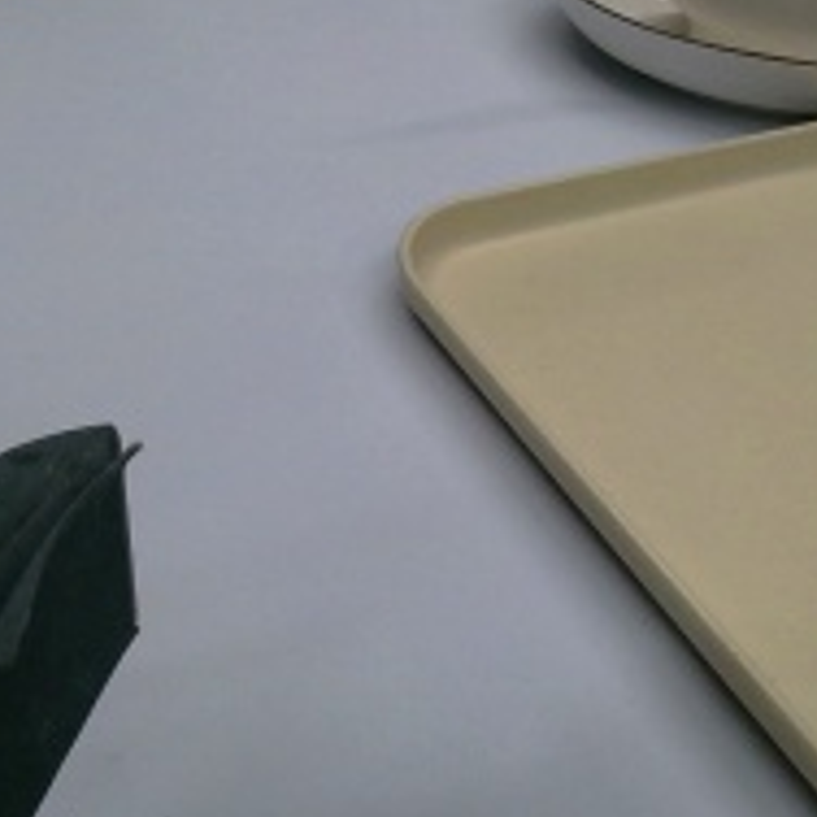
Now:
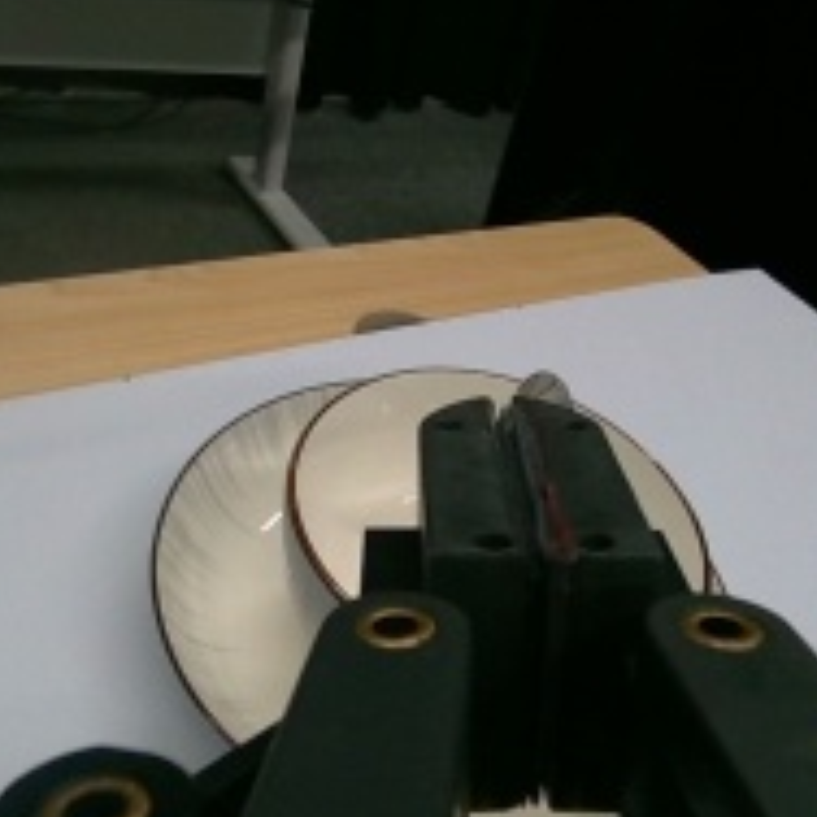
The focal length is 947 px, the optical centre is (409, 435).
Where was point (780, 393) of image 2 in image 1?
out of view
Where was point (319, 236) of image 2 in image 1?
hidden
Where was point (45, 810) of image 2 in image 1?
on the gripper
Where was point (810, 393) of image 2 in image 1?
out of view
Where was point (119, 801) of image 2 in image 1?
on the gripper
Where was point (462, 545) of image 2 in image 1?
on the gripper
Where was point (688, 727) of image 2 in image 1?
on the gripper
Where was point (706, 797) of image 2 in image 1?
on the gripper
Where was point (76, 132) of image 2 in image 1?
hidden
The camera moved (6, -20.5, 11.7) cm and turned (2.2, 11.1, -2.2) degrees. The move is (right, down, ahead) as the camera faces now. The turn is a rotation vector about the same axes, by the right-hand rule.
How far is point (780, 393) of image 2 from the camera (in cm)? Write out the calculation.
In image 1: out of view, so can't triangulate
Depth by eye ≈ 46.8 cm
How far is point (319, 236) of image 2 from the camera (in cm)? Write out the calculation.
In image 1: hidden, so can't triangulate
Depth by eye ≈ 183.3 cm
